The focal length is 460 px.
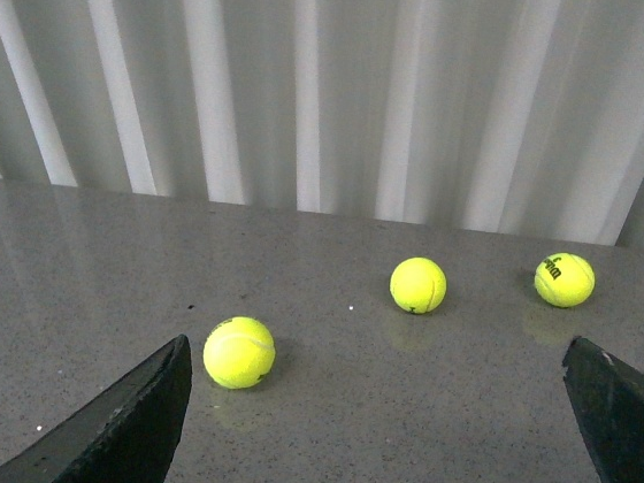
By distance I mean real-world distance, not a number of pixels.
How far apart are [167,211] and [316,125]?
11.32 inches

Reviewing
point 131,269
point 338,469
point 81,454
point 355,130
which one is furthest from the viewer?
point 355,130

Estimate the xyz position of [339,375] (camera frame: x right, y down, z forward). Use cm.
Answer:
(1.8, 13.6, 46.0)

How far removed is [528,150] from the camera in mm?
672

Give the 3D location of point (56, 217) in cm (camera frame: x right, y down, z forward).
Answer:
(-42.4, -3.7, 74.1)

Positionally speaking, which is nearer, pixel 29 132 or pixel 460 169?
pixel 460 169

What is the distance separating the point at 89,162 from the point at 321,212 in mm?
433

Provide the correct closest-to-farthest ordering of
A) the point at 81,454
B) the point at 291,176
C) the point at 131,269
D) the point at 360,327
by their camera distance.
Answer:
the point at 81,454 < the point at 360,327 < the point at 131,269 < the point at 291,176

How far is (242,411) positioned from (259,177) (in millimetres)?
451

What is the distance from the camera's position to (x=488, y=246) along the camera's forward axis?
0.706 meters

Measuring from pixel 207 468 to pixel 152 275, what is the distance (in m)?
0.308

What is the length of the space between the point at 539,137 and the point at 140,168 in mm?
641

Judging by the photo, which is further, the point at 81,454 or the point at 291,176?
the point at 291,176

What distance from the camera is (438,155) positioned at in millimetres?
704

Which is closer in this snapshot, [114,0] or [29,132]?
[114,0]

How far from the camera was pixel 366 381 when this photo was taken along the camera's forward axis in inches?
17.90

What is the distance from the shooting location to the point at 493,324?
0.539 m

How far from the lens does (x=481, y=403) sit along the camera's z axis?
0.434m

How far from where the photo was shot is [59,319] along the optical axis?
0.526 m

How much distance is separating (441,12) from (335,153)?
0.803ft

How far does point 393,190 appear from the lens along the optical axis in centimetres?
74.1

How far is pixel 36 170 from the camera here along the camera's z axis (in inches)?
34.08

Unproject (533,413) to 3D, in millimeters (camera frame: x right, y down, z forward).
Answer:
(202, 164, 425)
